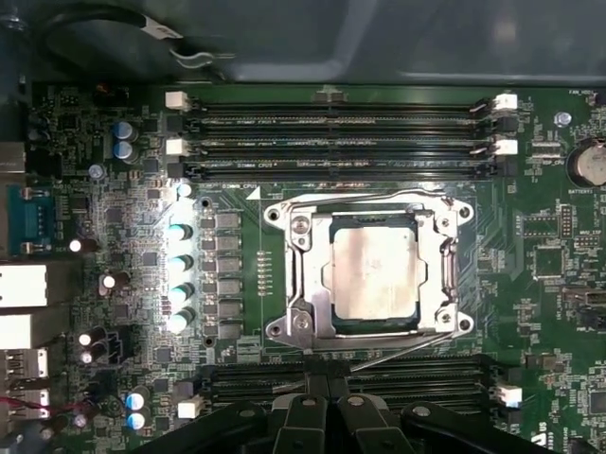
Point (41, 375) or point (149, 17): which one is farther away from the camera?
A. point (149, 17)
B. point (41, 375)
B. point (41, 375)

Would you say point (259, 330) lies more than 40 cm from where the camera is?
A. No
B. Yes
A. No

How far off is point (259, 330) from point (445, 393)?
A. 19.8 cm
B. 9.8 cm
B. 9.8 cm

